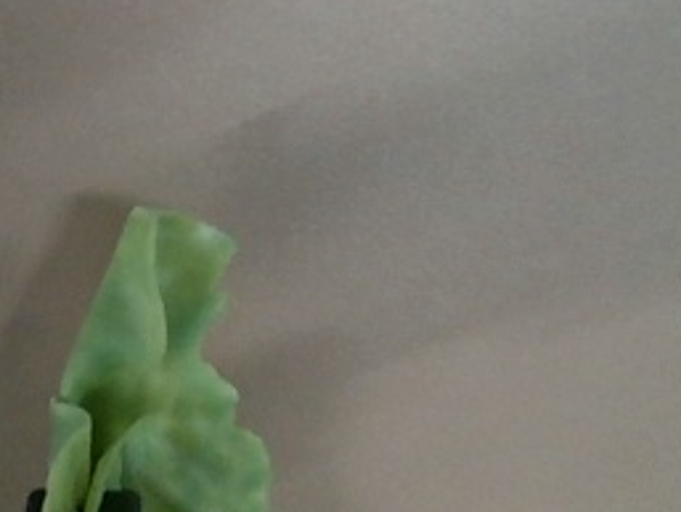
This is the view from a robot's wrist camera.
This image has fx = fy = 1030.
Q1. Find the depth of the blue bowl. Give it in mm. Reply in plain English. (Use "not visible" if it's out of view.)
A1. not visible

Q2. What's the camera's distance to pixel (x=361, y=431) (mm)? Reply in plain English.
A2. Estimated at 199 mm.

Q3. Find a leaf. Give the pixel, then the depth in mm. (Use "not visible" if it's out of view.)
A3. (x=160, y=391), 159 mm

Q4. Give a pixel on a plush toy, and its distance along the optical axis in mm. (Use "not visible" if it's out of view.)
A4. not visible

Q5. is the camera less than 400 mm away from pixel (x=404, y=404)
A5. yes

